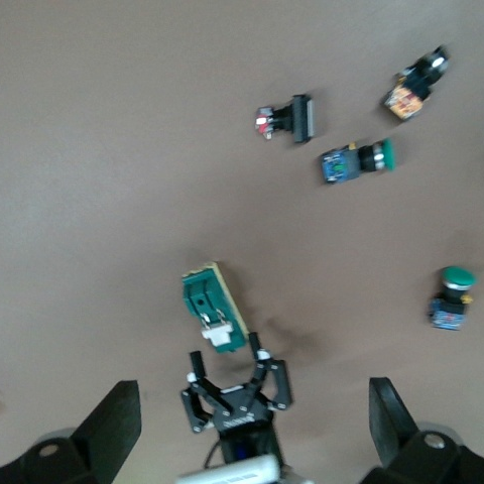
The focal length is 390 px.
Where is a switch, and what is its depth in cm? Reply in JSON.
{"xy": [214, 301], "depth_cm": 48.7}
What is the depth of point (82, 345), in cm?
58.4
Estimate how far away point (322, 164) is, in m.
0.457
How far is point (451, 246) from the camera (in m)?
0.486
